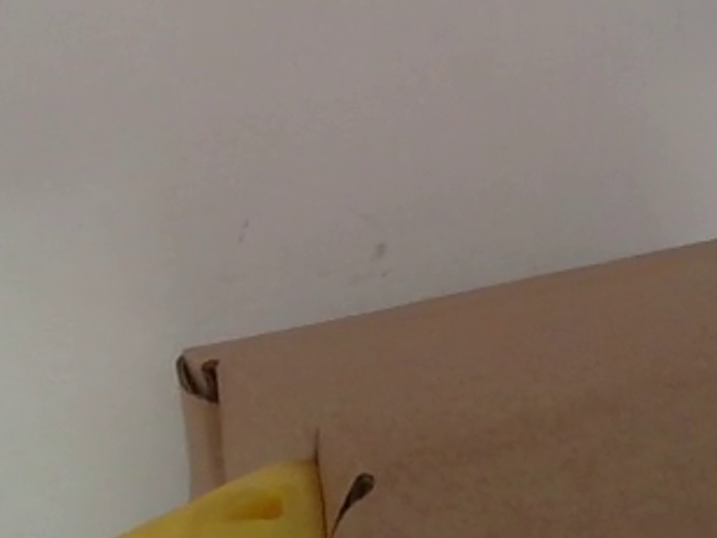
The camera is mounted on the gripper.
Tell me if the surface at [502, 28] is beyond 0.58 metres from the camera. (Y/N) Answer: N.
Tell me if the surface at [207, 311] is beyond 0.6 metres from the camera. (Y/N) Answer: N.
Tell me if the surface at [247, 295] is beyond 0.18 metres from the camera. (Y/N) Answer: Y.
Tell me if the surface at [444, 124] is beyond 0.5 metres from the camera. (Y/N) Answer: N.
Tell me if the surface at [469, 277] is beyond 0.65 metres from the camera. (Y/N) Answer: N.
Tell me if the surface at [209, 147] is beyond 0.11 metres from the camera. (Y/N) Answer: Y.
